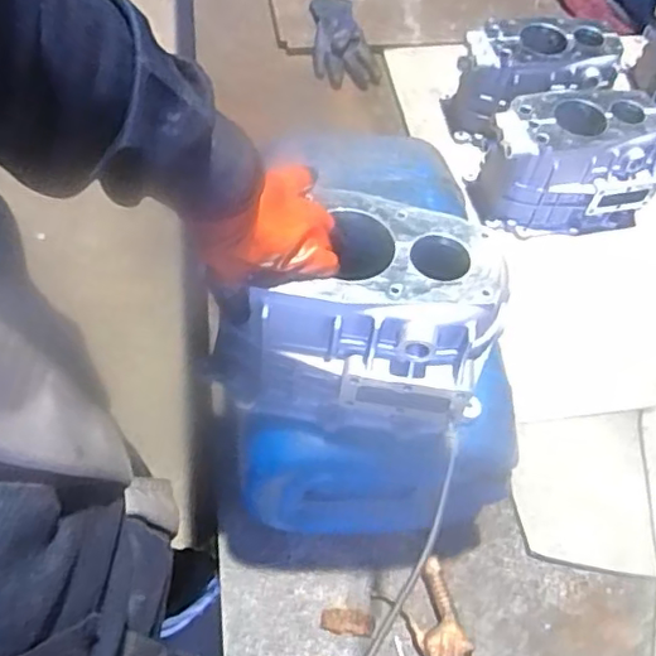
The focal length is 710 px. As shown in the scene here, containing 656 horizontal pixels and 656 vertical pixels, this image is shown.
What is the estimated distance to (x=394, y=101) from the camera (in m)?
1.322

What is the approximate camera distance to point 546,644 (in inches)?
31.30

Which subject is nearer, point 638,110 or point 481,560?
point 481,560

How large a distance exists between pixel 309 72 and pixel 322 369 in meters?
0.880

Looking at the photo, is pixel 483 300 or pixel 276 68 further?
pixel 276 68

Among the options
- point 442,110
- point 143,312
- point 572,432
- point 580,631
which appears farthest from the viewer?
point 143,312

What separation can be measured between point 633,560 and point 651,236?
0.519 meters

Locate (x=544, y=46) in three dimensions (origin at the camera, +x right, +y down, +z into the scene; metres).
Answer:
(0.340, -0.444, 1.120)

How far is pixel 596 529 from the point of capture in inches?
33.89

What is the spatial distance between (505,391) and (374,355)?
0.192m

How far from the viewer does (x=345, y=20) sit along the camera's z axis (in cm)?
134.9

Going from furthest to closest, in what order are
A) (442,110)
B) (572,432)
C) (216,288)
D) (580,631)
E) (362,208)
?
(442,110)
(572,432)
(580,631)
(362,208)
(216,288)

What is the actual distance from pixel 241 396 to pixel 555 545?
0.442 meters

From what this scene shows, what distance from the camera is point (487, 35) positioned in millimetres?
1123

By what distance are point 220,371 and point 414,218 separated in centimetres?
23.1

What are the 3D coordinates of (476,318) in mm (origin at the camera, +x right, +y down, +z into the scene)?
(118, -8, 566)

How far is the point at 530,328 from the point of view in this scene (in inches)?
40.58

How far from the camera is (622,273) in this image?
42.62 inches

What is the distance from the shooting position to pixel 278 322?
1.922ft

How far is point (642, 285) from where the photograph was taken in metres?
1.075

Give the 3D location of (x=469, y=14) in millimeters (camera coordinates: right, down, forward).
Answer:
(274, -606, 1371)

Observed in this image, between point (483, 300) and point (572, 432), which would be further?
point (572, 432)

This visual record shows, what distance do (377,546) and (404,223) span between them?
0.434m
